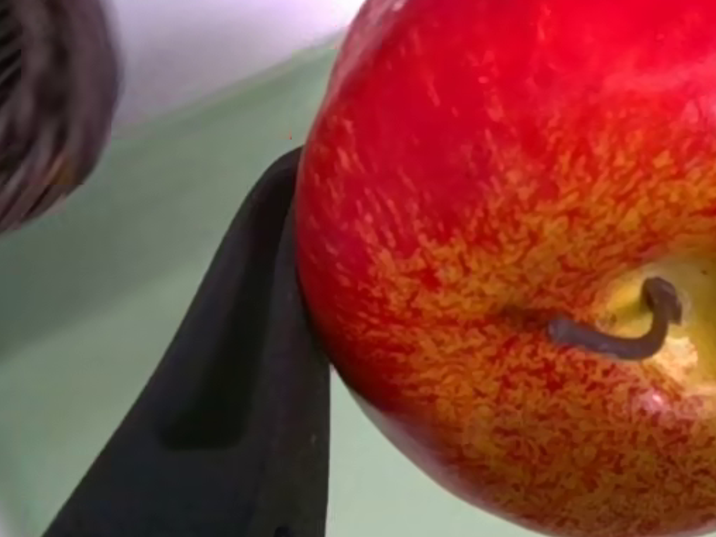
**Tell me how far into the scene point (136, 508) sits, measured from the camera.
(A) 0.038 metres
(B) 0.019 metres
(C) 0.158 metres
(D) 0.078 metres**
(D) 0.078 metres

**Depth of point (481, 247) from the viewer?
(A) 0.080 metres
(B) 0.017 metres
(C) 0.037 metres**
(A) 0.080 metres

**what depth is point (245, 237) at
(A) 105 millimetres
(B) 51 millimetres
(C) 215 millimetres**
(A) 105 millimetres

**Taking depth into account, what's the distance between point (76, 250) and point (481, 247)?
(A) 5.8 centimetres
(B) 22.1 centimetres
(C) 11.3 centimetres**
(B) 22.1 centimetres

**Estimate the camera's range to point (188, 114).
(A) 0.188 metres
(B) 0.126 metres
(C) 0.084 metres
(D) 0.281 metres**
(D) 0.281 metres

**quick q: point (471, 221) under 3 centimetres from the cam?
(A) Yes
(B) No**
(B) No

